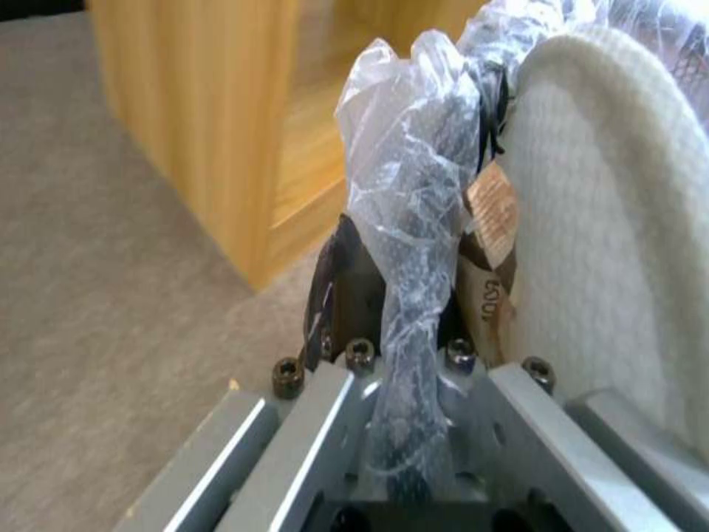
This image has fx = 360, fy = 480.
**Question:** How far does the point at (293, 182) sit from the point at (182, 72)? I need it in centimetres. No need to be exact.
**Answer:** 20 cm

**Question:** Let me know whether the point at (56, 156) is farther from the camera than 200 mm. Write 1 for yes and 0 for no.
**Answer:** 1

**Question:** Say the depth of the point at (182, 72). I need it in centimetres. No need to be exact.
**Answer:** 44 cm

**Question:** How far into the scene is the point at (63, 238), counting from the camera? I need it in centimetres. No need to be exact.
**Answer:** 48 cm

